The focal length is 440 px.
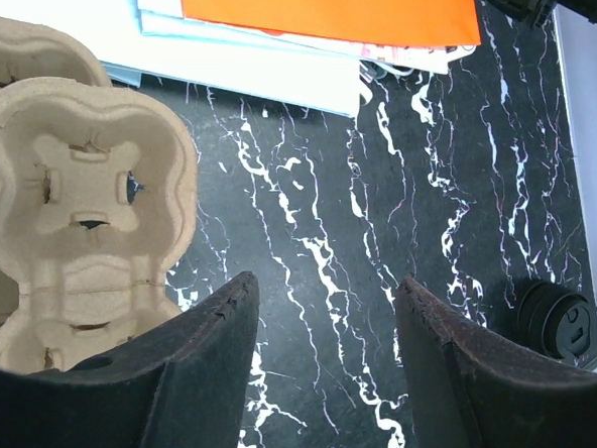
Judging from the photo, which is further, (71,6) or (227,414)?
(71,6)

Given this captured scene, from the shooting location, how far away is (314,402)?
416mm

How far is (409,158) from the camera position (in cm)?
44.4

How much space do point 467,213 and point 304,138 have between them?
217mm

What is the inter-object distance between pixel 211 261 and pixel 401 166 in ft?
0.696

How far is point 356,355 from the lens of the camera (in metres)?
0.433

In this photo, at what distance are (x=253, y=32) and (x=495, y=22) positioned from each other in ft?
1.054

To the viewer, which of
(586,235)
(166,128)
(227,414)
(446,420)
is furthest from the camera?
(586,235)

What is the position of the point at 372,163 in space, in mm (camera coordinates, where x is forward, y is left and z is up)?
(426, -74, 59)

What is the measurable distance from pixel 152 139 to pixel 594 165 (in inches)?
22.75

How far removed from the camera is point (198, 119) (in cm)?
35.5

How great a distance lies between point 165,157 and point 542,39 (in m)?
0.494

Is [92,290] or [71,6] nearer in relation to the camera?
[92,290]

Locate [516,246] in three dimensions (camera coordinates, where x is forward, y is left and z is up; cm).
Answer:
(52.1, -27.2, -2.8)

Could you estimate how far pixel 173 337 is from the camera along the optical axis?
9.0 centimetres

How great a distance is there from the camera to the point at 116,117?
241 millimetres

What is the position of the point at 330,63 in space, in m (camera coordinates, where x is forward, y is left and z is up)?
(0.351, -0.026, 0.130)

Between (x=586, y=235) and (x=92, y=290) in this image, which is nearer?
(x=92, y=290)

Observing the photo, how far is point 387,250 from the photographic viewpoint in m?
0.441

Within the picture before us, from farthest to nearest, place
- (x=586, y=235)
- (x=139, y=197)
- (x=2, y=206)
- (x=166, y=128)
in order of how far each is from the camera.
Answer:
(x=586, y=235) > (x=139, y=197) > (x=166, y=128) > (x=2, y=206)

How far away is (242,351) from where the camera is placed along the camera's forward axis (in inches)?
4.83

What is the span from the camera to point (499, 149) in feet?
1.631

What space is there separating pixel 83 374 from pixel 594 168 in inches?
26.47
